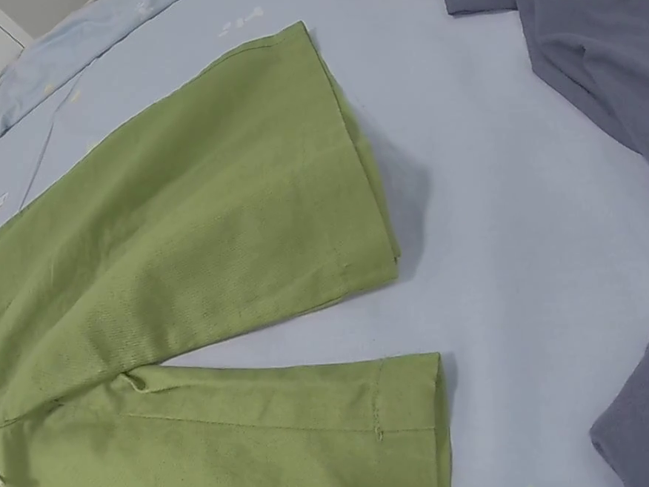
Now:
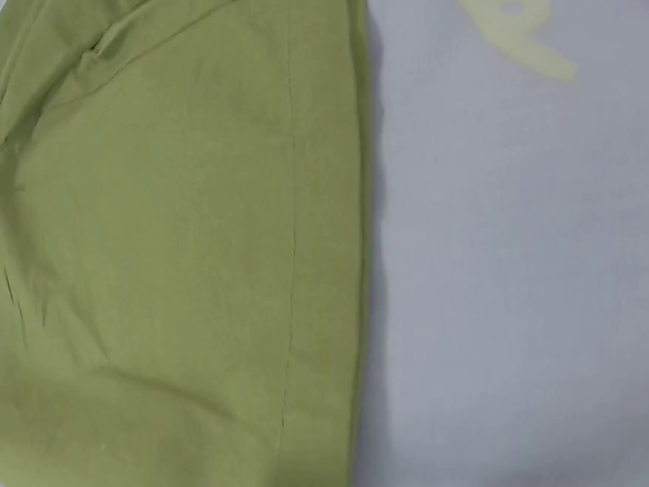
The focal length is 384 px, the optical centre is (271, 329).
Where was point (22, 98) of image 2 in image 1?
[45, 390]
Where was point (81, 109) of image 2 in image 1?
[117, 442]
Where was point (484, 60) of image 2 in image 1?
out of view
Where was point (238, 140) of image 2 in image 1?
out of view
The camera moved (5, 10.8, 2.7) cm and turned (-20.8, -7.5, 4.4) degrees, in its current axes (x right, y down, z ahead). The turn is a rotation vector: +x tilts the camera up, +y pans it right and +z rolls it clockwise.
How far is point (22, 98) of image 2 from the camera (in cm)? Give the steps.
In image 1: (45, 390)
Lens distortion: too large to triangulate
Estimated depth ≈ 18.6 cm
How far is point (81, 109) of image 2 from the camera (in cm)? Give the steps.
In image 1: (117, 442)
Lens distortion: too large to triangulate
Estimated depth ≈ 17.4 cm
